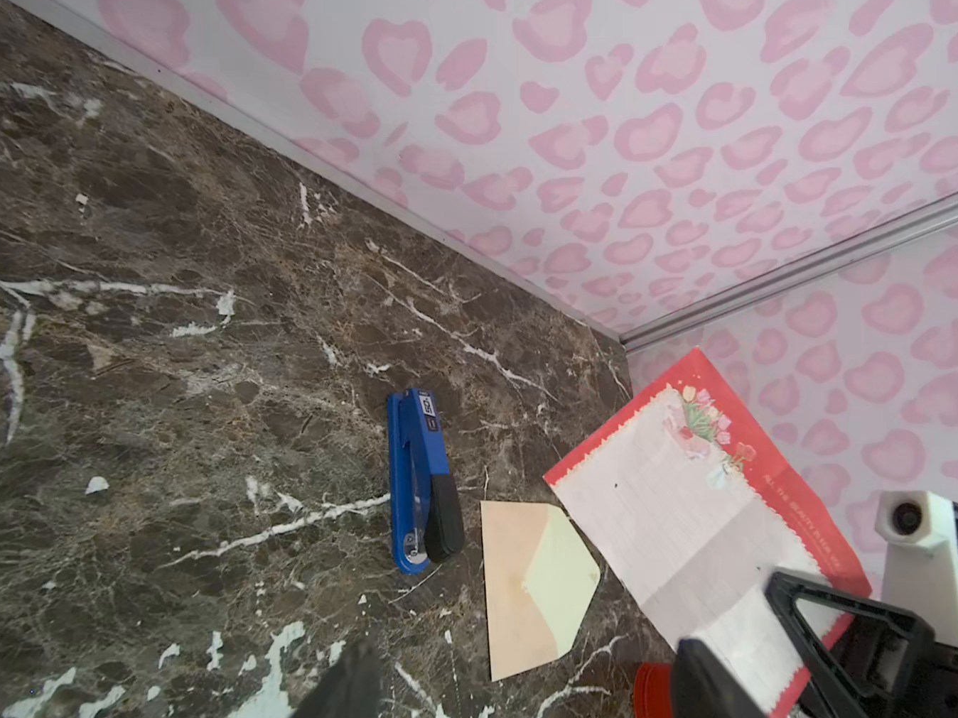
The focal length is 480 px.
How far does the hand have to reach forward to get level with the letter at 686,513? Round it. 0.14 m.
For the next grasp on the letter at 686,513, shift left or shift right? Right.
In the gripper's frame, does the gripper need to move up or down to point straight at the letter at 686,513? Down.
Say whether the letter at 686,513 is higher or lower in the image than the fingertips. Higher.
